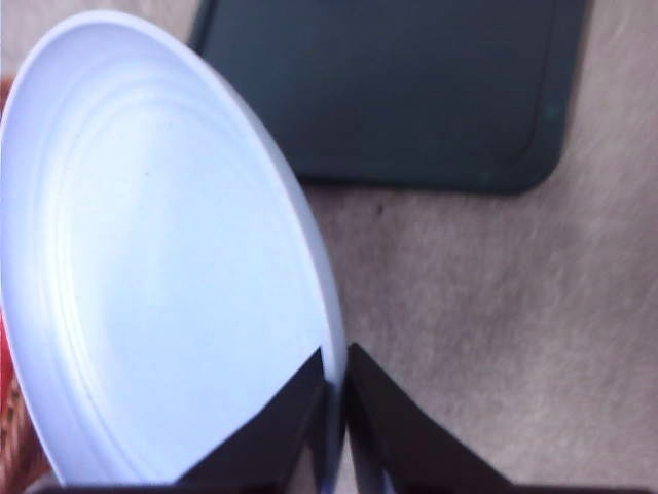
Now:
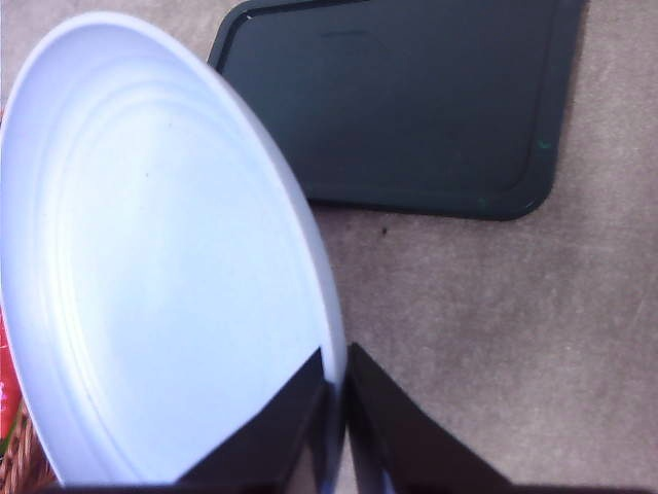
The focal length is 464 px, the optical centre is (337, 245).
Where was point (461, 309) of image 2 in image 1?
[461, 291]
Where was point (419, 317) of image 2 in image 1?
[418, 300]
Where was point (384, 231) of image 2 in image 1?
[380, 208]
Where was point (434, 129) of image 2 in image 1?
[432, 96]
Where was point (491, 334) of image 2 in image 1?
[493, 318]
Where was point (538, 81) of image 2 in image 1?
[545, 40]
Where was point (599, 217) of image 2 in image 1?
[611, 191]
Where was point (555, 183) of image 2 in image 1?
[563, 154]
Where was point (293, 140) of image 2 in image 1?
[283, 112]
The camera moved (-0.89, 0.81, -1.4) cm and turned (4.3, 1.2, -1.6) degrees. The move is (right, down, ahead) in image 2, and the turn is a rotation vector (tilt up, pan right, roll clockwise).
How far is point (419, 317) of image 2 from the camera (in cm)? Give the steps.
Same point in image 1: (418, 300)
Lens distortion: small
Corrected for the turn = (418, 300) rotated by (-4.3, -1.2, 1.6) degrees = (407, 338)
Disparity in y = 338 − 317 = 21 px
Pixels from centre = 338 − 245 = 93 px
Depth = (focal length × move down − pixels from centre × move ahead) ÷ disparity = (464 × 0.81 − 93 × (-1.4)) ÷ 21 = (375.84 − (-130.2)) ÷ 21 = 506.04 ÷ 21 = 24.1 cm
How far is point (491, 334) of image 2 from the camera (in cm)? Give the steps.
Same point in image 1: (493, 318)
Lens distortion: small
Corrected for the turn = (493, 318) rotated by (-4.3, -1.2, 1.6) degrees = (482, 358)
Disparity in y = 358 − 334 = 24 px
Pixels from centre = 358 − 245 = 113 px
Depth = (focal length × move down − pixels from centre × move ahead) ÷ disparity = (464 × 0.81 − 113 × (-1.4)) ÷ 24 = (375.84 − (-158.2)) ÷ 24 = 534.04 ÷ 24 = 22.3 cm
